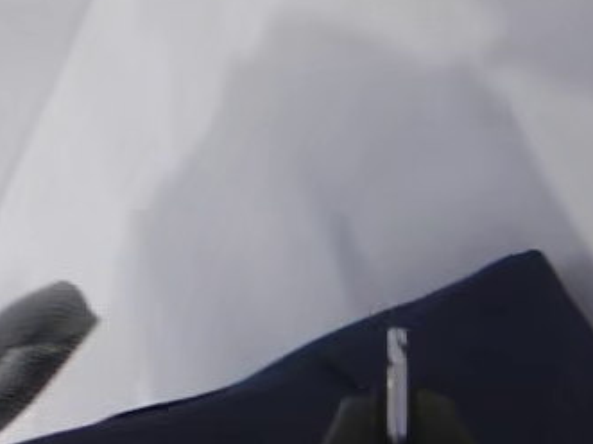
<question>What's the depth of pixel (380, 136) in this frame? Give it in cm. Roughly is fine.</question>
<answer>About 34 cm.</answer>
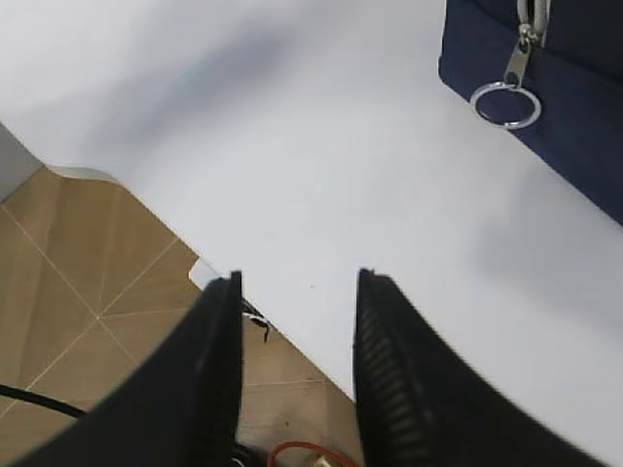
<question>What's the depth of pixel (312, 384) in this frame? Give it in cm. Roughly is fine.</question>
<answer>About 116 cm.</answer>
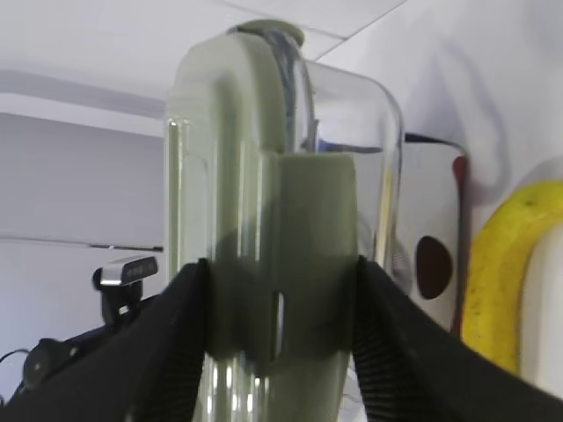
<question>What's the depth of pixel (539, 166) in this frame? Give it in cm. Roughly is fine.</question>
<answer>About 35 cm.</answer>
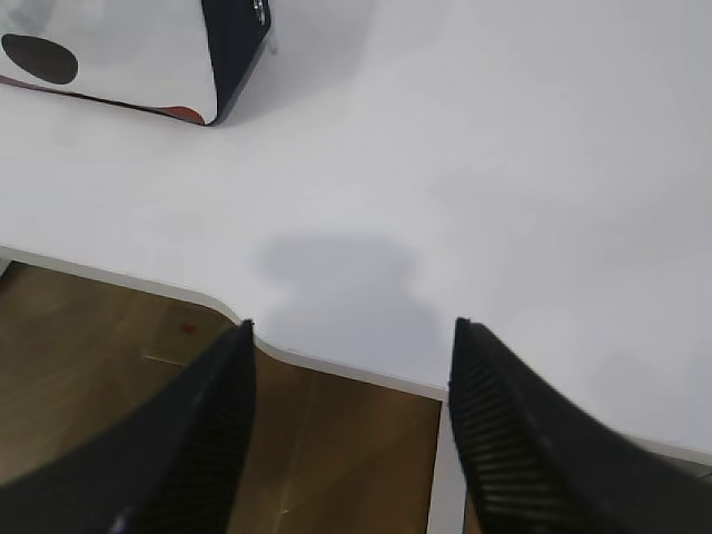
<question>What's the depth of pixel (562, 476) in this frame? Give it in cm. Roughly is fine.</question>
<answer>About 7 cm.</answer>
